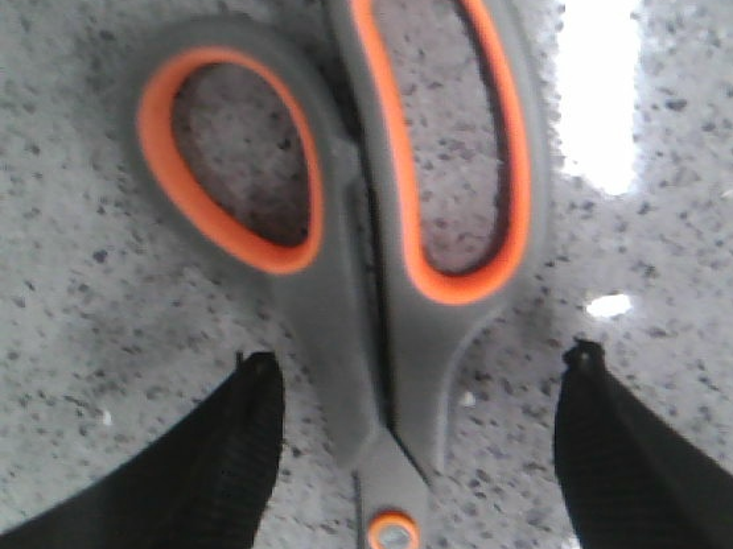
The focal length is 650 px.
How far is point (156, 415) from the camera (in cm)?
14.8
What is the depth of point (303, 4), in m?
0.126
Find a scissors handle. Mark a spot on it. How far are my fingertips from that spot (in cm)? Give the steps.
Where the fingertips would meet: at (421, 402), depth: about 11.6 cm
Scissors handle: at (436, 310), depth: about 12.8 cm
Forward = object depth - fingertip depth = 12.8 - 11.6 = 1.2 cm
Right of the fingertips: about 0.3 cm
Down from the fingertips: about -1.5 cm
Straight-line distance = sqrt(forward^2 + right^2 + down^2) = sqrt(1.2^2 + 0.3^2 + (-1.5)^2) = 1.9 cm
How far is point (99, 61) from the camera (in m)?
0.130
